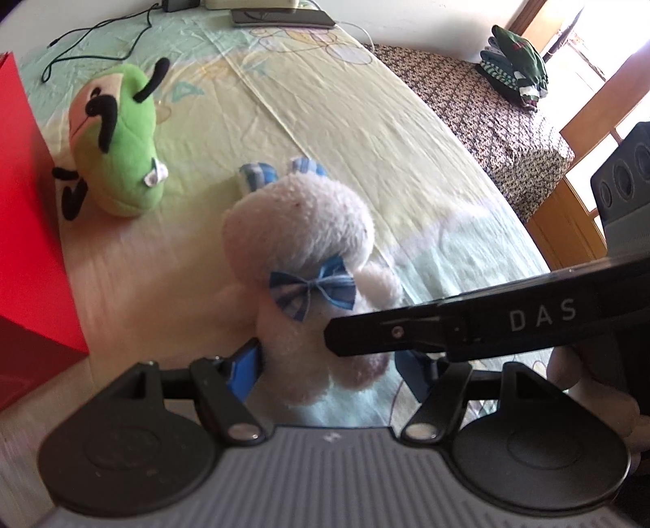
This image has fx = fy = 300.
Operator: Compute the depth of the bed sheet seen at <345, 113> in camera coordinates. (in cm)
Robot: 27.6
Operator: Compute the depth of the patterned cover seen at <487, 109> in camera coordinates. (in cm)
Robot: 65.8
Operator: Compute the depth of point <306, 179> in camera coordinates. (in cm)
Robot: 13.0
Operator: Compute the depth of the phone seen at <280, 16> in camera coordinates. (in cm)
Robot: 34.6
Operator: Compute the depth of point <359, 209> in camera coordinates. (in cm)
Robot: 13.7
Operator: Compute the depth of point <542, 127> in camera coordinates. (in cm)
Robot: 77.2
